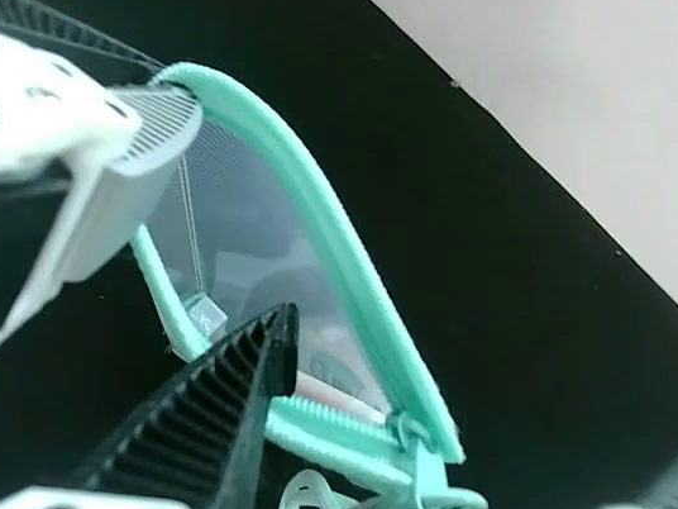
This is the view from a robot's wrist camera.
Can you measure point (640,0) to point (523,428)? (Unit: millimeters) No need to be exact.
242
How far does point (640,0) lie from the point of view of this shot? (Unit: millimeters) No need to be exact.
308
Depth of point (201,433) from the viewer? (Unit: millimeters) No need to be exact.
96
